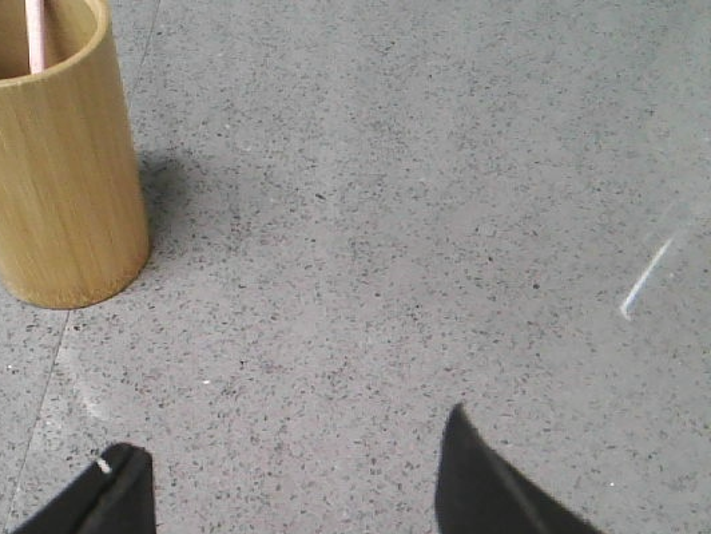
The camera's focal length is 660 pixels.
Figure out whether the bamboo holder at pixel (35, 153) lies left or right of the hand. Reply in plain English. Compared with the jaws, the bamboo holder at pixel (35, 153) is off to the left.
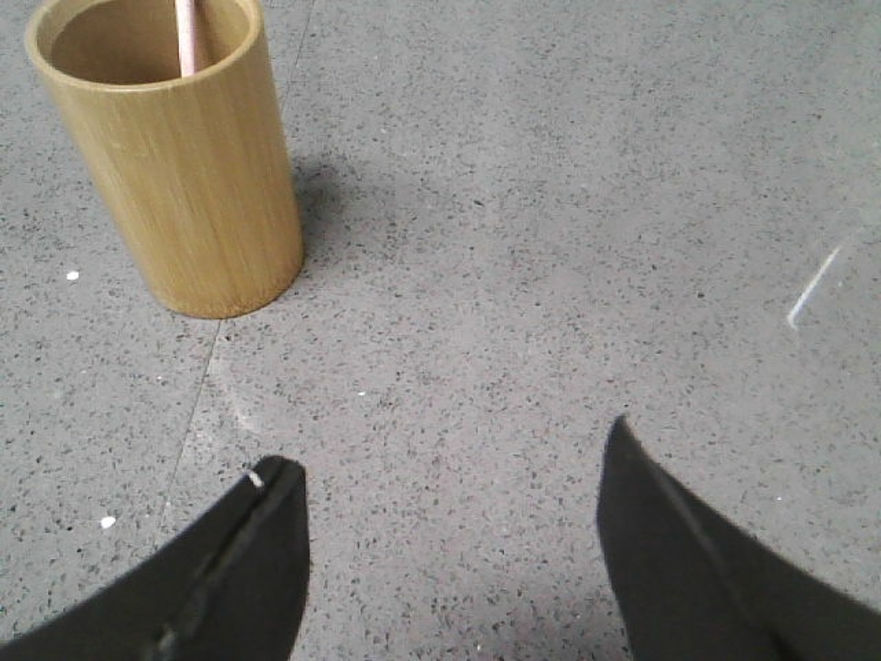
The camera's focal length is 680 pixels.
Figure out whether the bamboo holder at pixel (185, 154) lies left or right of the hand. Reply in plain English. Compared with the jaws, the bamboo holder at pixel (185, 154) is off to the left.
